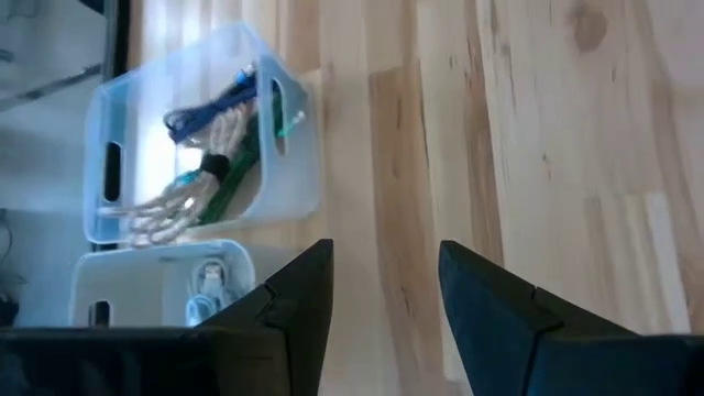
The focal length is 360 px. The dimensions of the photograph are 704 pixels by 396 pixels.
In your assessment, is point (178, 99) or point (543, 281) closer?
point (543, 281)

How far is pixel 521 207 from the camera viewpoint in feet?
0.757

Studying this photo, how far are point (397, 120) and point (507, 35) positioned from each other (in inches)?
3.76

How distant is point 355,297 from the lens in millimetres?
272

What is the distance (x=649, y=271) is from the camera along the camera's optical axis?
0.651 ft

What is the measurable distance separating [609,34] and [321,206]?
229mm

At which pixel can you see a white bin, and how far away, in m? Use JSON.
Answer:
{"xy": [165, 288], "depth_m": 0.354}

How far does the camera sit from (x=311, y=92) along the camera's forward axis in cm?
31.5

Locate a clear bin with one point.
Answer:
[198, 149]

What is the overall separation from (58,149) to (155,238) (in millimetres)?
2704

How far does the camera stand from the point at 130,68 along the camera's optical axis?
1.441 ft

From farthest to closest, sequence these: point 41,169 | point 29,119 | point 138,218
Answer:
point 29,119
point 41,169
point 138,218

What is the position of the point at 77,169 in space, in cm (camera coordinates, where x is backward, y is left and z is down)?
(-212.7, 167.1, -18.9)

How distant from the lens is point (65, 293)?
6.417ft

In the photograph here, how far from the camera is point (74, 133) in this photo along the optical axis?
7.273ft

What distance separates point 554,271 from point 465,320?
6.57 inches

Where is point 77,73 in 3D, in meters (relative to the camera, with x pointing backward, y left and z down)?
(-2.325, 1.828, -0.845)

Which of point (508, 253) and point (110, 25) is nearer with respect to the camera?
point (508, 253)

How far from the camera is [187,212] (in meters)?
0.263
